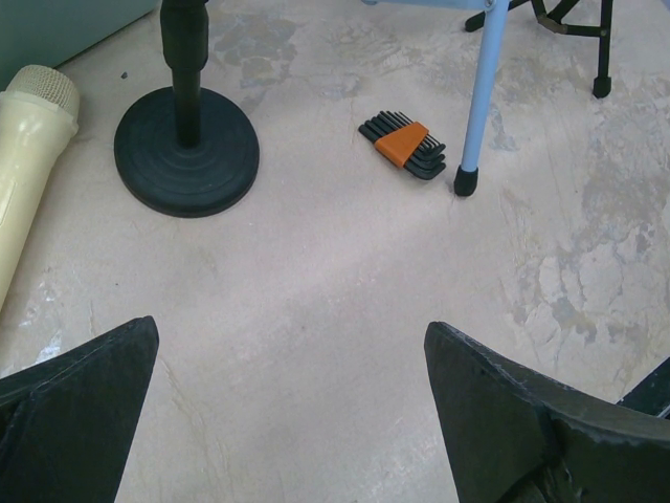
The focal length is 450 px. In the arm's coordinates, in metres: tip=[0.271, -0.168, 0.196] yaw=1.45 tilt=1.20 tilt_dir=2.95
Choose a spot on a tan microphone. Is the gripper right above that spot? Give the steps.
Tan microphone: at (37, 104)
Going straight down, the gripper lands at: (246, 378)
Error right in the image ≈ -0.151 m
Error up in the image ≈ 0.165 m
Image right, in the arm's axes = (cos(yaw), sin(yaw)) = (cos(1.45), sin(1.45)) = (0.121, 0.993)
Image up, in the arm's axes = (-sin(yaw), cos(yaw)) = (-0.993, 0.121)
Move = error right × image right + error up × image up = -0.151 × (0.121, 0.993) + 0.165 × (-0.993, 0.121) = (-0.182, -0.130) m
Target = tip + move = (0.271, -0.168) + (-0.182, -0.130) = (0.089, -0.298) m
Length of the move = √((-0.182)² + (-0.130)²) = 0.224 m
Lined up (within 0.02 m)? 0.224 ≥ 0.02, so no
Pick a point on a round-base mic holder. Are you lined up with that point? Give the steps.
Round-base mic holder: at (194, 180)
Going straight down, the gripper lands at: (246, 378)
Error right in the image ≈ -0.048 m
Error up in the image ≈ 0.138 m
Image right, in the arm's axes = (cos(yaw), sin(yaw)) = (cos(1.45), sin(1.45)) = (0.121, 0.993)
Image up, in the arm's axes = (-sin(yaw), cos(yaw)) = (-0.993, 0.121)
Move = error right × image right + error up × image up = -0.048 × (0.121, 0.993) + 0.138 × (-0.993, 0.121) = (-0.143, -0.031) m
Target = tip + move = (0.271, -0.168) + (-0.143, -0.031) = (0.128, -0.199) m
Length of the move = √((-0.143)² + (-0.031)²) = 0.146 m
Lined up (within 0.02 m)? 0.146 ≥ 0.02, so no
